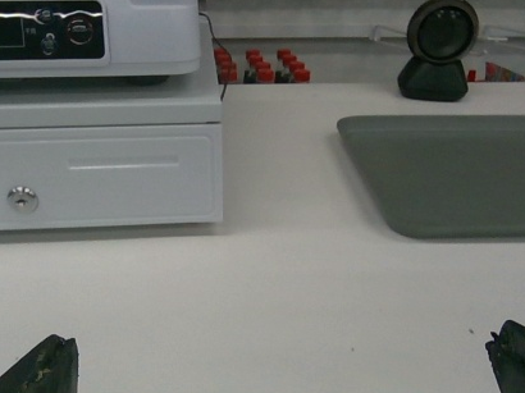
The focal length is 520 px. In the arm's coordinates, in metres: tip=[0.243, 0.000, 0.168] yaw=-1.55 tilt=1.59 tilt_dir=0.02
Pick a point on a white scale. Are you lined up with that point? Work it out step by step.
White scale: at (8, 21)
Going straight down, the gripper lands: below the image
Error right in the image ≈ -0.148 m
Error up in the image ≈ 0.276 m
Image right, in the arm's axes = (cos(yaw), sin(yaw)) = (cos(-1.55), sin(-1.55)) = (0.021, -1.000)
Image up, in the arm's axes = (-sin(yaw), cos(yaw)) = (1.000, 0.021)
Move = error right * image right + error up * image up = -0.148 * (0.021, -1.000) + 0.276 * (1.000, 0.021) = (0.273, 0.154) m
Target = tip + move = (0.243, 0.000) + (0.273, 0.154) = (0.516, 0.154) m
Length of the move = sqrt(0.273^2 + 0.154^2) = 0.313 m
Lined up (within 0.02 m)? 0.313 >= 0.02, so no
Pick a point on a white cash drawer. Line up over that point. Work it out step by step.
White cash drawer: at (21, 176)
Going straight down, the gripper lands: below the image
Error right in the image ≈ -0.158 m
Error up in the image ≈ 0.270 m
Image right, in the arm's axes = (cos(yaw), sin(yaw)) = (cos(-1.55), sin(-1.55)) = (0.021, -1.000)
Image up, in the arm's axes = (-sin(yaw), cos(yaw)) = (1.000, 0.021)
Move = error right * image right + error up * image up = -0.158 * (0.021, -1.000) + 0.270 * (1.000, 0.021) = (0.267, 0.164) m
Target = tip + move = (0.243, 0.000) + (0.267, 0.164) = (0.510, 0.164) m
Length of the move = sqrt(0.267^2 + 0.164^2) = 0.313 m
Lined up before the move (within 0.02 m)? 0.313 >= 0.02, so no
